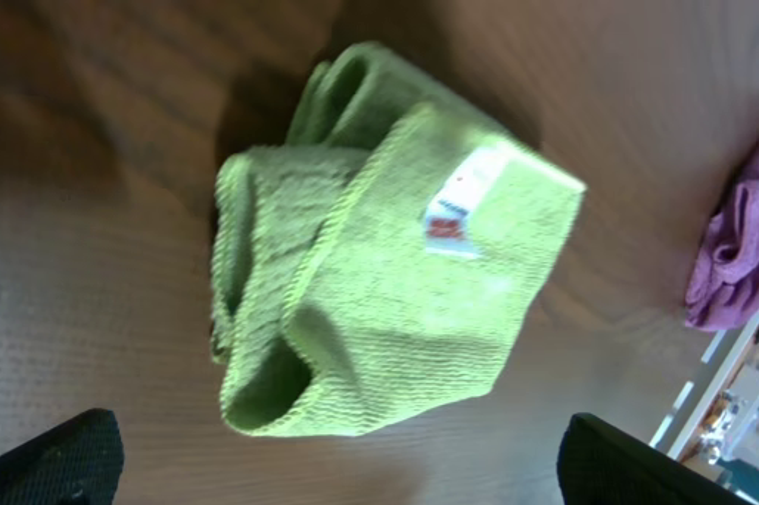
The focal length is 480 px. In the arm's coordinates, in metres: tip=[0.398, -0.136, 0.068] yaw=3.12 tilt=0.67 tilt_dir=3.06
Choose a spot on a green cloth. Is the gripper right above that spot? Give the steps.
Green cloth: pixel (369, 324)
Spot straight below the gripper: (174, 276)
Error right in the image ≈ 0.057 m
Error up in the image ≈ -0.026 m
Image right, in the arm's axes = (cos(yaw), sin(yaw)) = (cos(3.12), sin(3.12)) = (-1.000, 0.022)
Image up, in the arm's axes = (-sin(yaw), cos(yaw)) = (-0.022, -1.000)
Move = error right * image right + error up * image up = 0.057 * (-1.000, 0.022) + (-0.026) * (-0.022, -1.000) = (-0.056, 0.027) m
New position = tip + move = (0.398, -0.136) + (-0.056, 0.027) = (0.342, -0.109) m
Distance to move = sqrt((-0.056)^2 + 0.027^2) = 0.062 m
Lined up (within 0.02 m)? 0.062 >= 0.02, so no
